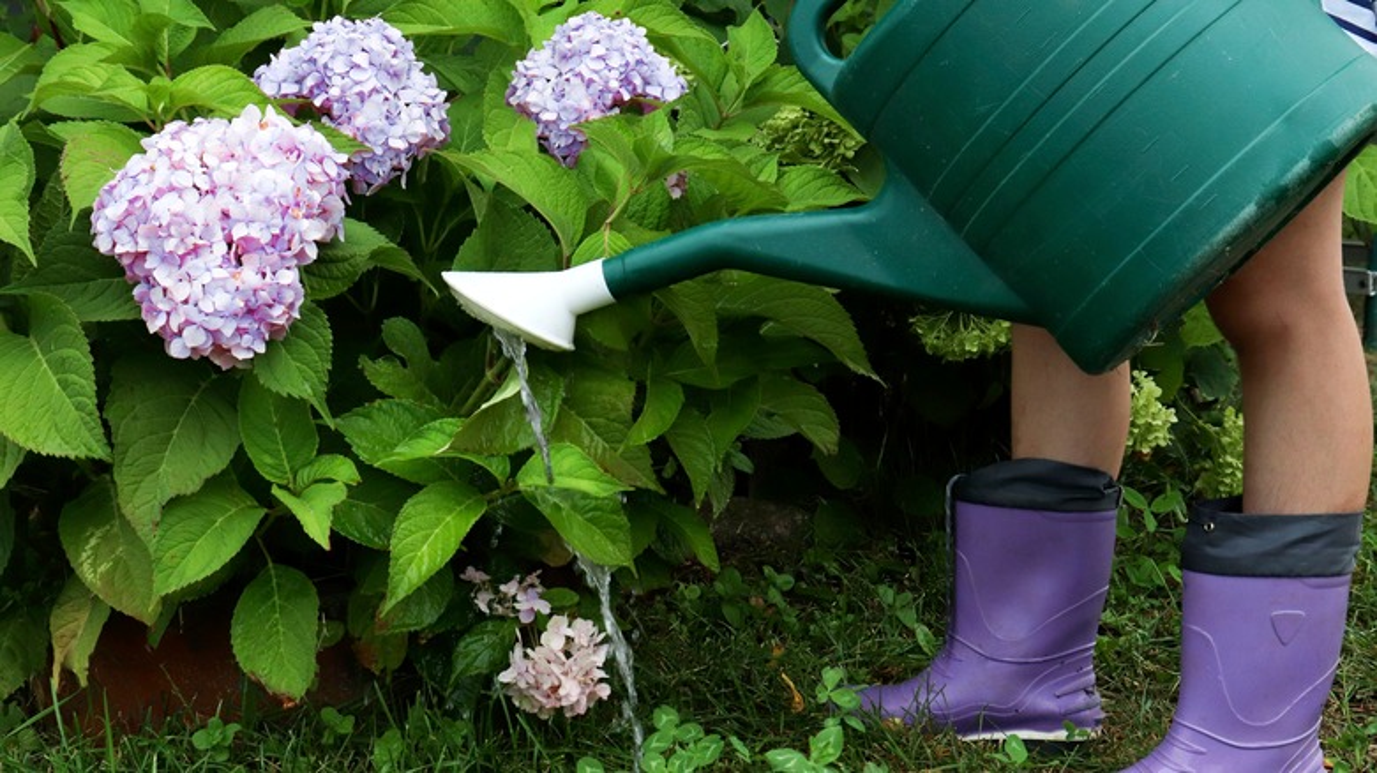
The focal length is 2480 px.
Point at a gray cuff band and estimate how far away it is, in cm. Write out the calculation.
Location: (1270, 542)
Endpoints: (1183, 540), (1360, 544)
Span in the image = √((1360 - 1183)² + (544 - 540)²) = 177 px
Actual span ≈ 13.8 cm
Depth = focal length × actual span / span in the image = 2480 × 13.8 / 177 = 193.4 cm
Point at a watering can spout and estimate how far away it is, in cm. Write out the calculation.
Location: (772, 249)
Endpoints: (454, 292), (968, 249)
Span in the image = √((968 - 454)² + (292 - 249)²) = 516 px
Actual span ≈ 37.7 cm
Depth = focal length × actual span / span in the image = 2480 × 37.7 / 516 = 181.2 cm
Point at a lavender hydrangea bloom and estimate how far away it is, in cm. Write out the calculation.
Location: (221, 230)
Endpoints: (158, 332), (288, 120)
Span in the image = √((288 - 158)² + (332 - 120)²) = 249 px
Actual span ≈ 18.6 cm
Depth = focal length × actual span / span in the image = 2480 × 18.6 / 249 = 185.3 cm
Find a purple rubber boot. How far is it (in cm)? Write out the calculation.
Location: (1019, 607)
Endpoints: (977, 738), (1061, 466)
Span in the image = √((1061 - 977)² + (738 - 466)²) = 285 px
Actual span ≈ 24.6 cm
Depth = focal length × actual span / span in the image = 2480 × 24.6 / 285 = 214.1 cm
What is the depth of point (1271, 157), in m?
1.681
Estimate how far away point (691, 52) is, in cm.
219.1
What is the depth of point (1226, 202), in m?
1.685
